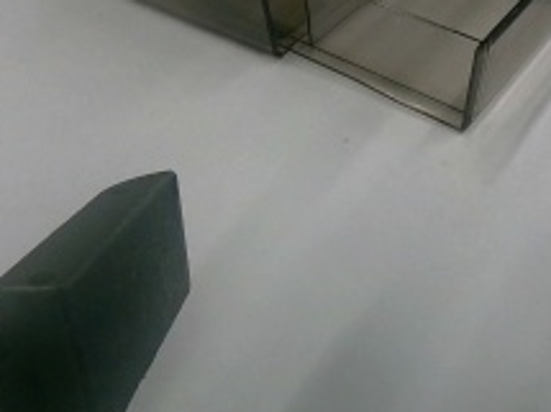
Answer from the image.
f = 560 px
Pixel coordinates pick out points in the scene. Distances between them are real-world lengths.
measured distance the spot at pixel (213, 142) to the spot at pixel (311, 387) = 8.8 centimeters
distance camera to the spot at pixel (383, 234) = 14.7 centimeters
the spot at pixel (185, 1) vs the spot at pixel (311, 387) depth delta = 9.3 centimeters
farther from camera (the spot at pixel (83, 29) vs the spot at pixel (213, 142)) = the spot at pixel (83, 29)
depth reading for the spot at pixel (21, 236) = 17.0 centimeters
